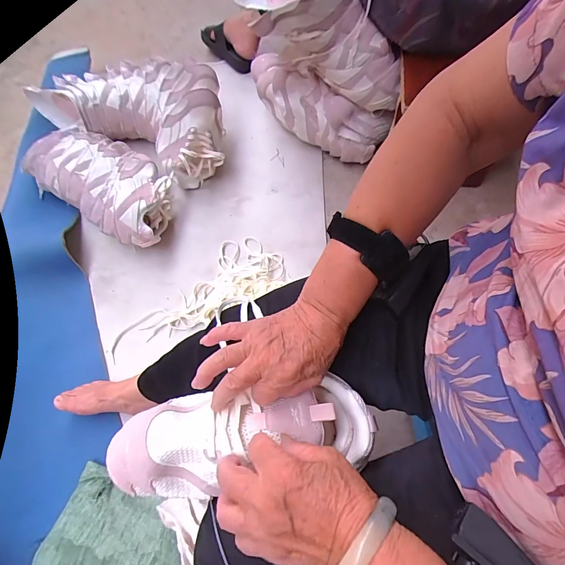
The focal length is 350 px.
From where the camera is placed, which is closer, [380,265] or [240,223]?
[380,265]

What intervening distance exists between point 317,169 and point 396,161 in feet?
2.107

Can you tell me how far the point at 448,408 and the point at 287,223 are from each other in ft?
2.019

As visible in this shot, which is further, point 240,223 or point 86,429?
point 240,223

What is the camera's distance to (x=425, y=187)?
28.2 centimetres

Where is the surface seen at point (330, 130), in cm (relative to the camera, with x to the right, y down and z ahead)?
(11.2, -35.2, 81.0)

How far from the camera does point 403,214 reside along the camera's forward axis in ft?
0.944

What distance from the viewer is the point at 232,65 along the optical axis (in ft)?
3.123

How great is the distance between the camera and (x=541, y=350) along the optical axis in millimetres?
195

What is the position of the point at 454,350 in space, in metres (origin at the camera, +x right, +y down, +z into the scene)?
(0.139, 0.055, 0.283)

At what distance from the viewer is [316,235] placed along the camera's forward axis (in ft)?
2.681

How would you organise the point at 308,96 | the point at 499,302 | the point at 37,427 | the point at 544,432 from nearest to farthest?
the point at 544,432, the point at 499,302, the point at 37,427, the point at 308,96

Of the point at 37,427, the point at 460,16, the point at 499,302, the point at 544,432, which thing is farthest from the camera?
the point at 37,427

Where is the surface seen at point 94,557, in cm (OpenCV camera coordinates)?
(-30.7, 44.9, 57.0)

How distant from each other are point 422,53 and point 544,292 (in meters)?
0.670

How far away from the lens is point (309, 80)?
799 millimetres

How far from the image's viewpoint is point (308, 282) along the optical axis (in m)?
0.325

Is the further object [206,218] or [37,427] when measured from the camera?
[206,218]

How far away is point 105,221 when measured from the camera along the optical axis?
74.8 cm

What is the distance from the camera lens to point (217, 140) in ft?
2.644

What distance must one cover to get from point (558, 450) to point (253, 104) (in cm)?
92.6

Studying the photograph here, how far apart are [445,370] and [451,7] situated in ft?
2.096

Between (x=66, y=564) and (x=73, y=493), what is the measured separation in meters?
0.101
